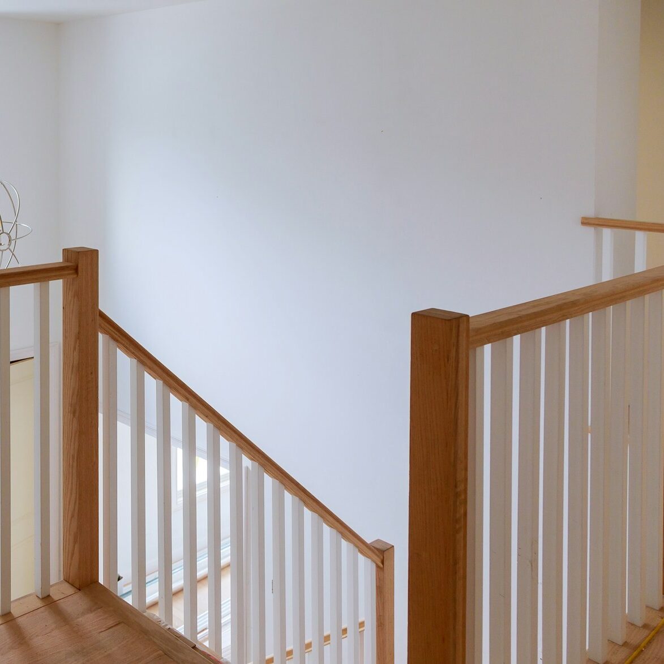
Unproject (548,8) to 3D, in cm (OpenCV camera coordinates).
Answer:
(102, -152, 354)

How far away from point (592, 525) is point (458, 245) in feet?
8.89

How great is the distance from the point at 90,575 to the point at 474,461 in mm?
1385

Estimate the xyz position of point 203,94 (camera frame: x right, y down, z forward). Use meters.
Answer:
(-0.90, -1.66, 5.26)

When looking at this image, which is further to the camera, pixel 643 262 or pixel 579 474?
pixel 643 262

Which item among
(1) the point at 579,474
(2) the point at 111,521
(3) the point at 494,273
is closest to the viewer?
(1) the point at 579,474

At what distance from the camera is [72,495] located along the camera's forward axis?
205 cm

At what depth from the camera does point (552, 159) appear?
365 centimetres

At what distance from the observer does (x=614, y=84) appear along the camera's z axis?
3570mm

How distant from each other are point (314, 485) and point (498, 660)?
12.5 feet

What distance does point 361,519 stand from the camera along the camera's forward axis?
4.79 m

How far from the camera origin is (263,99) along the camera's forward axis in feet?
16.0

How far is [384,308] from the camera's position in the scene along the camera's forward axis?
4434 mm

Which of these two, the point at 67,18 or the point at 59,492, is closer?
the point at 59,492

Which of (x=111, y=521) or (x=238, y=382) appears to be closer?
(x=111, y=521)

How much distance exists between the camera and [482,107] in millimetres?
3857

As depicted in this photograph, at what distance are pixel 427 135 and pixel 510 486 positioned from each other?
3181 mm

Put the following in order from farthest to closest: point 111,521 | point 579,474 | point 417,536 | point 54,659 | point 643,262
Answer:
1. point 643,262
2. point 111,521
3. point 54,659
4. point 579,474
5. point 417,536

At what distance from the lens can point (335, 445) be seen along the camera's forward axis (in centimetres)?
483

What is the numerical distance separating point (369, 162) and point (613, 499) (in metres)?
3.17

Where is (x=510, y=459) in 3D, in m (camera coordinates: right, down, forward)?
(0.30, 0.21, 1.25)

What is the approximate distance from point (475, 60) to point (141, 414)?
105 inches

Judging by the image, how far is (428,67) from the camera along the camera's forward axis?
4.04 meters
